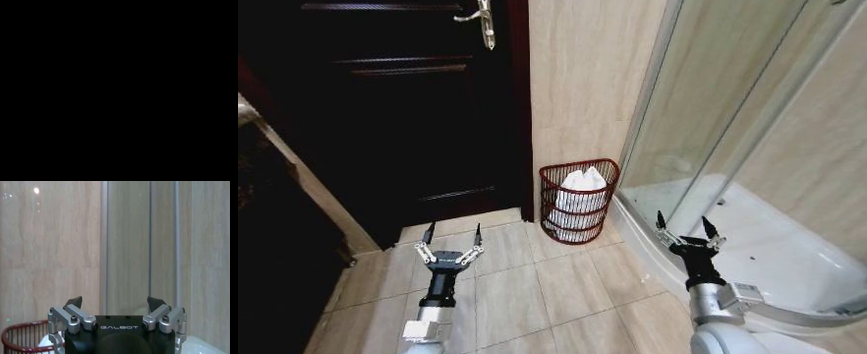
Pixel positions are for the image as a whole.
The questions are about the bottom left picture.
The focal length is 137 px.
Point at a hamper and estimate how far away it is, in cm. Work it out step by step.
Pixel: (24, 337)
Edges: (2, 342), (43, 336)
Size in pixels = √((43 - 2)² + (342 - 336)²) = 41 px
True size ≈ 18.1 cm
Distance = focal length · true size / size in pixels = 137 · 18.1 / 41 = 60.5 cm
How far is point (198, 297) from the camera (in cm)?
105.4
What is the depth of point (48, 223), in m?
0.664
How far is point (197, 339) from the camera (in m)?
1.048
